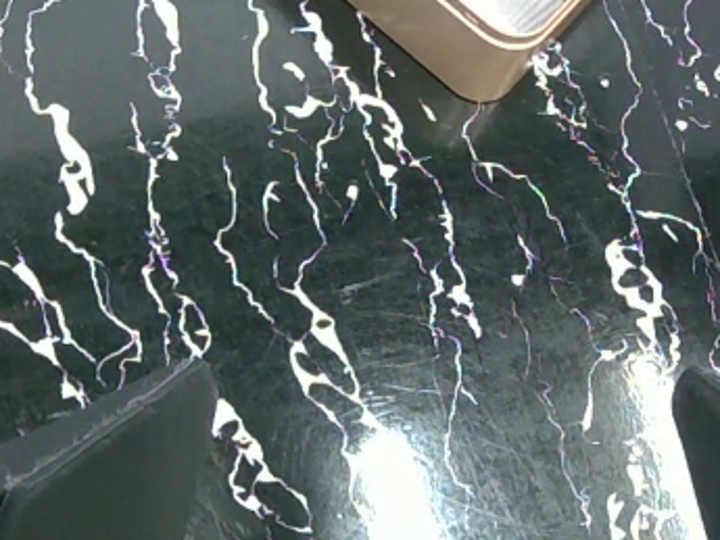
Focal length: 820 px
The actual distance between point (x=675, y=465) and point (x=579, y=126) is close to 0.181 m.
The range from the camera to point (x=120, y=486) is 0.111 m.
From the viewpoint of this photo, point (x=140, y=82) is 0.392 m away.
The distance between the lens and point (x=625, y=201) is 0.413 m.
